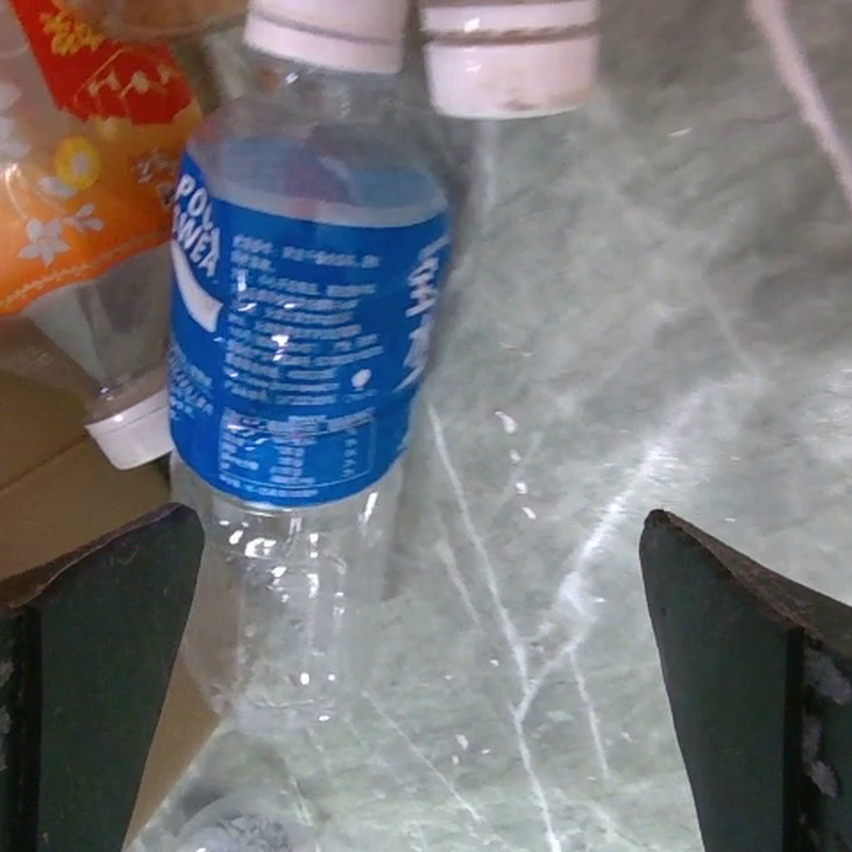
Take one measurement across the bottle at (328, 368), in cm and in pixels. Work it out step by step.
Physical size ≈ 5.8 cm
Edge pixels: (171, 368), (425, 368)
Apparent size = 425 - 171 = 254 px
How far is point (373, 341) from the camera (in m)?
0.165
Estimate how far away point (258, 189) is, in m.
0.146
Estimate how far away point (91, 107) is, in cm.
16.5
